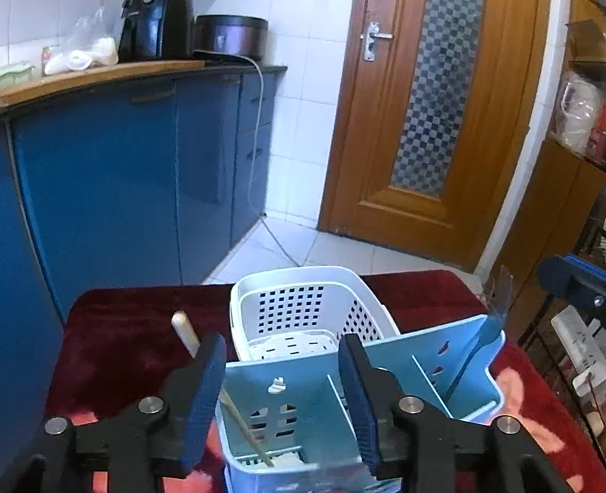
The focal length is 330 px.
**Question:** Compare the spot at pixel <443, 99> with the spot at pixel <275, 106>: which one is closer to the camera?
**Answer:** spot at pixel <443, 99>

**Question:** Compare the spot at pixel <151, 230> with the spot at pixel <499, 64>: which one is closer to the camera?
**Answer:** spot at pixel <151, 230>

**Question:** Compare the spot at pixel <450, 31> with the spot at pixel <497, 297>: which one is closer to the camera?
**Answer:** spot at pixel <497, 297>

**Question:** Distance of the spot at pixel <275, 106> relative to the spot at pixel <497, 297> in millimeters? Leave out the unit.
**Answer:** 1458

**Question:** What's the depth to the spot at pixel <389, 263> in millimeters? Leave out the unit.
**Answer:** 1541

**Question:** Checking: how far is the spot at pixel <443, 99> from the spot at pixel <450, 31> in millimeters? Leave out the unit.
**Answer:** 313

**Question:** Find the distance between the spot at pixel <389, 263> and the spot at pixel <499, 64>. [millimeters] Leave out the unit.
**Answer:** 1067

